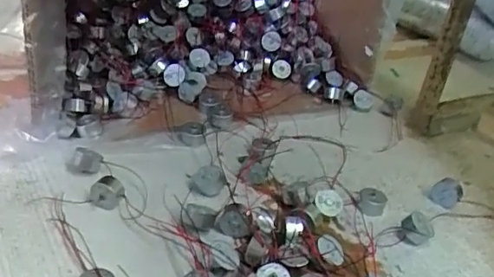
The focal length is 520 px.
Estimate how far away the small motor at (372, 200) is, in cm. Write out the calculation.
Endpoints: (358, 201), (387, 201)
Actual size ≈ 2.5 cm
Size in pixels = 387 - 358 = 29 px
Depth = focal length · actual size / size in pixels = 520 · 2.5 / 29 = 44.8 cm
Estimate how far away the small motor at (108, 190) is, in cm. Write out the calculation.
Endpoints: (117, 178), (96, 206)
Actual size ≈ 2.7 cm
Size in pixels = √((117 - 96)² + (206 - 178)²) = 35 px
Depth = focal length · actual size / size in pixels = 520 · 2.7 / 35 = 40.1 cm
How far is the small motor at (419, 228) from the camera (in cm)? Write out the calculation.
Endpoints: (403, 240), (430, 221)
Actual size ≈ 2.6 cm
Size in pixels = √((430 - 403)² + (240 - 221)²) = 33 px
Depth = focal length · actual size / size in pixels = 520 · 2.6 / 33 = 41.0 cm
